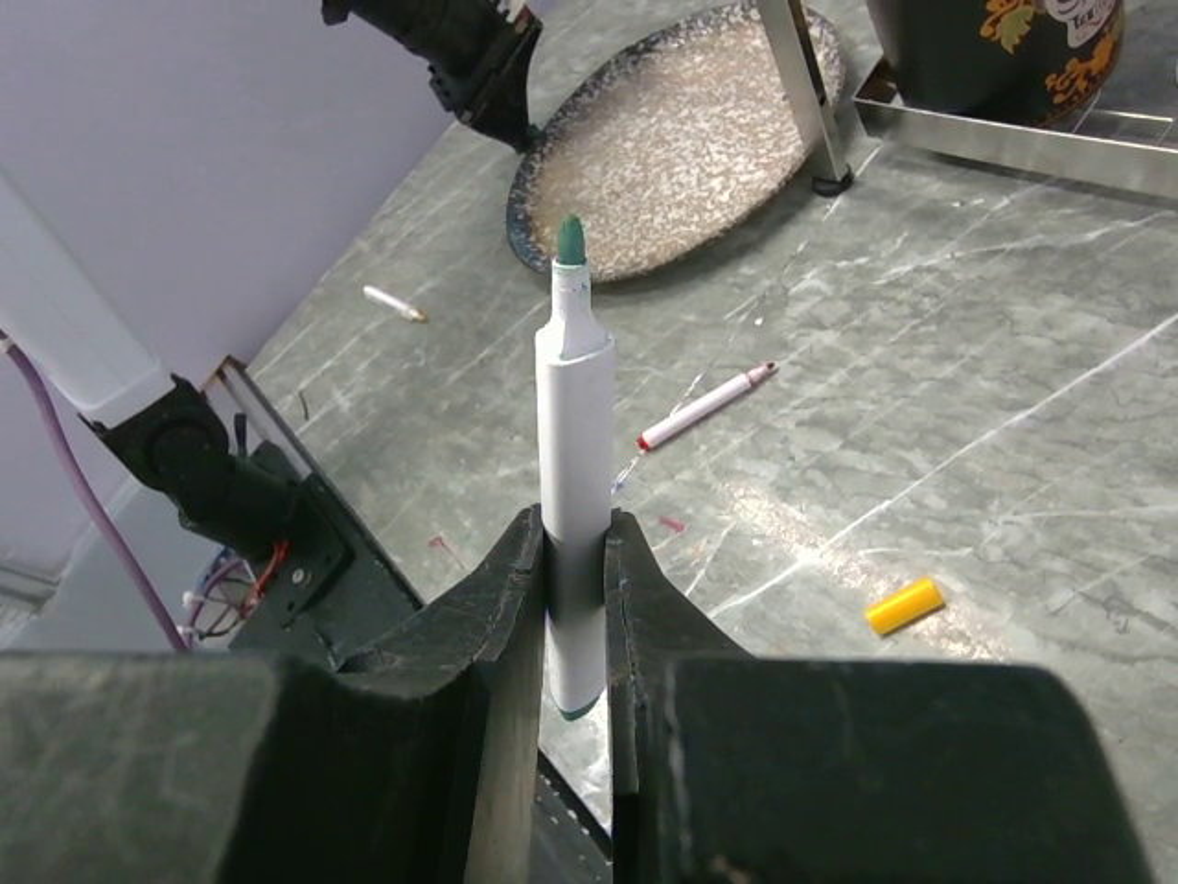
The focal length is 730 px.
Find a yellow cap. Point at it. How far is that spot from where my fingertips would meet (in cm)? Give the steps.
Where the fingertips would meet: at (577, 527), depth ~ 14.9 cm
Yellow cap: at (893, 612), depth ~ 29.6 cm
Forward = object depth - fingertip depth = 29.6 - 14.9 = 14.7 cm
Right of the fingertips ~ 12.5 cm
Down from the fingertips ~ 5.3 cm
Straight-line distance = sqrt(forward**2 + right**2 + down**2) = sqrt(14.7**2 + 12.5**2 + 5.3**2) = 20.0 cm
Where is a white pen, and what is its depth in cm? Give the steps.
Location: (713, 400)
Opposite edges: (639, 445), (773, 364)
Span in the image = sqrt((773 - 639)**2 + (445 - 364)**2) = 157 px
Actual span ~ 8.6 cm
Depth = focal length * actual span / span in the image = 730 * 8.6 / 157 = 40.0 cm
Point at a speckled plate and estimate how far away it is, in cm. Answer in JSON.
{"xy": [676, 139], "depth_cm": 53.7}
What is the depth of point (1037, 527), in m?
0.291
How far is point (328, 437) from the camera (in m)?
0.604
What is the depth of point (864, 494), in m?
0.336
